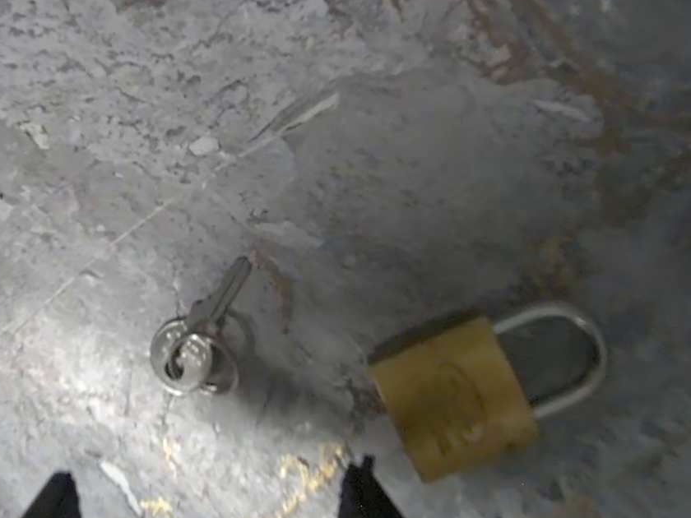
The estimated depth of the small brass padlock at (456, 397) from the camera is 11.7 centimeters.
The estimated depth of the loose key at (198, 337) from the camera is 12.2 centimeters.
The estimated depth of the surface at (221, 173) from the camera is 11.8 centimeters.
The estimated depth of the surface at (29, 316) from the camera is 12.2 centimeters.
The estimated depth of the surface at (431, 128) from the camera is 11.8 centimeters.
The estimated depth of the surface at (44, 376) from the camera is 12.5 centimeters.
